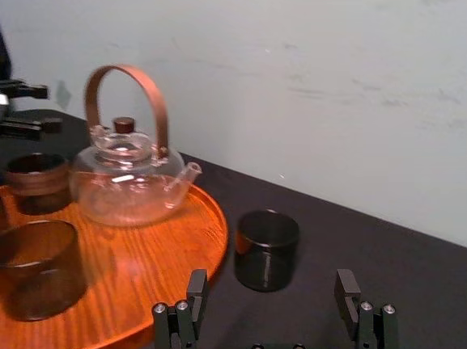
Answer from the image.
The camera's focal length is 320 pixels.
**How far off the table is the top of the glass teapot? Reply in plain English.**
The top of the glass teapot is 149 mm above the table.

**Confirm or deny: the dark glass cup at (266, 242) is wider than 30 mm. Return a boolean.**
true

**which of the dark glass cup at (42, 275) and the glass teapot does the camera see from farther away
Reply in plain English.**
When the dark glass cup at (42, 275) and the glass teapot are compared by camera distance, the farther is the glass teapot.

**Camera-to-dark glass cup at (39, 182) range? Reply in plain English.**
The range from the camera to the dark glass cup at (39, 182) is 384 mm.

